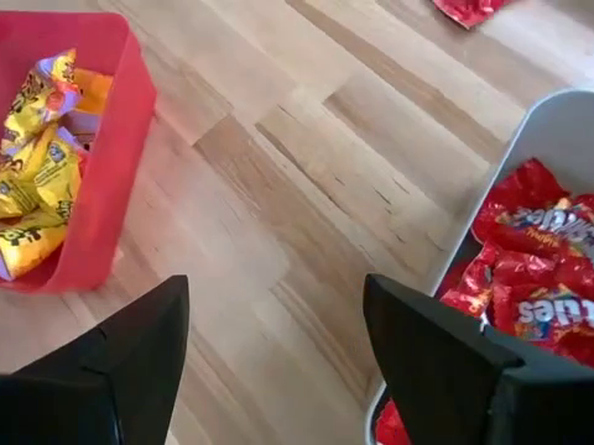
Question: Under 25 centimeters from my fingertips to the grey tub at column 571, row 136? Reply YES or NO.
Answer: YES.

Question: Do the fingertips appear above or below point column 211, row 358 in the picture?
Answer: Above.

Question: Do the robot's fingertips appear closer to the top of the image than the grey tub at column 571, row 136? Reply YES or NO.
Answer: NO.

